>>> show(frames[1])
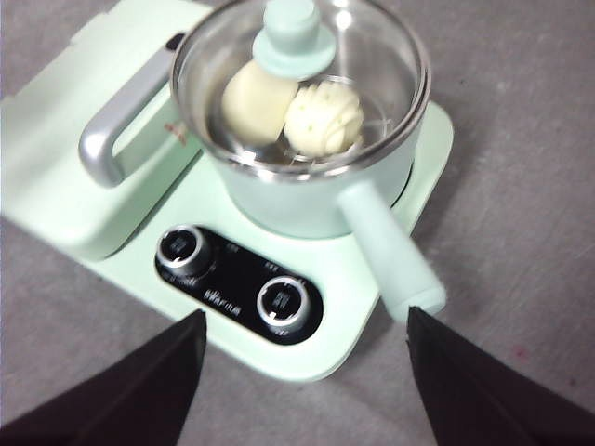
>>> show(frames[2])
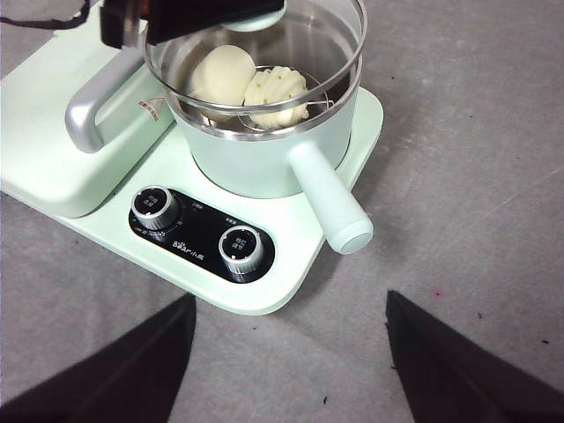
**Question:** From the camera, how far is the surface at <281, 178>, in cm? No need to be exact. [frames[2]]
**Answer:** around 32 cm

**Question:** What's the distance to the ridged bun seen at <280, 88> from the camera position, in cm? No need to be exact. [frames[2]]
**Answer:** around 32 cm

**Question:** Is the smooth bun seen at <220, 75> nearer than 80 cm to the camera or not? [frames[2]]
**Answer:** yes

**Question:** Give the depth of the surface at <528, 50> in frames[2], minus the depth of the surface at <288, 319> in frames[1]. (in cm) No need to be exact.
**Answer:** 24 cm

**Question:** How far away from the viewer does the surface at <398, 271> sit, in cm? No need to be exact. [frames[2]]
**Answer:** around 37 cm

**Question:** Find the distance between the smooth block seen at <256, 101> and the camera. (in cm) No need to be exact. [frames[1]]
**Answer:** around 29 cm

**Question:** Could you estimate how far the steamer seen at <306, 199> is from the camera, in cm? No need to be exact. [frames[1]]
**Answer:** around 25 cm

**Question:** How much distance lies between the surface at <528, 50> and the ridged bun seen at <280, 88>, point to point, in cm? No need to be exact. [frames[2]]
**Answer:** around 37 cm

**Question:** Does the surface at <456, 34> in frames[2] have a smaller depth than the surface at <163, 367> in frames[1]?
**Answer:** no

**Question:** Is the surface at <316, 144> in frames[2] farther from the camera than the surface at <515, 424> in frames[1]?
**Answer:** yes

